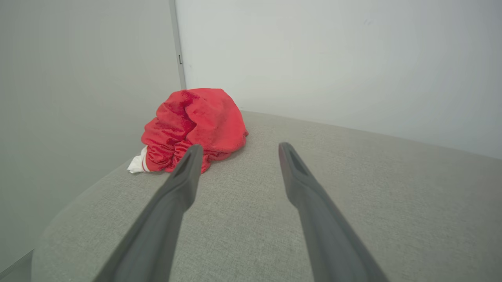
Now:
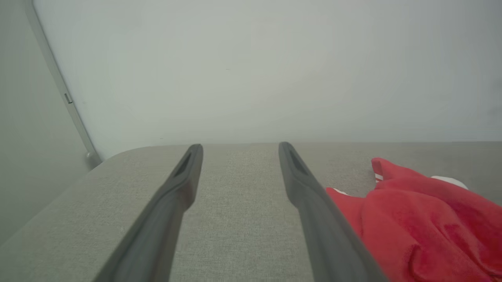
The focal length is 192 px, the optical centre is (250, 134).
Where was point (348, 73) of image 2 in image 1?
[452, 76]
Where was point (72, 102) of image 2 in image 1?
[182, 63]
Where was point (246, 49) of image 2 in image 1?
[347, 36]
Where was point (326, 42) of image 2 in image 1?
[435, 39]
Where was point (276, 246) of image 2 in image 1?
[366, 197]
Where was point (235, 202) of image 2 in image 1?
[327, 161]
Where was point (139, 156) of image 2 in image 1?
hidden
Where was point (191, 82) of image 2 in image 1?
[285, 61]
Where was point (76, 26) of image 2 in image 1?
out of view
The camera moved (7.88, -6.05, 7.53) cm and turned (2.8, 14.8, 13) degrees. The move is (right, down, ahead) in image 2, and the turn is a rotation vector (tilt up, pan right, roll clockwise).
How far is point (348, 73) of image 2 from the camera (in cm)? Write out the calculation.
In image 1: (452, 76)
Lens distortion: too large to triangulate
Depth ≈ 55.8 cm
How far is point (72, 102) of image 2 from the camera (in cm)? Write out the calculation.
In image 1: (182, 63)
Lens distortion: too large to triangulate
Depth ≈ 64.6 cm
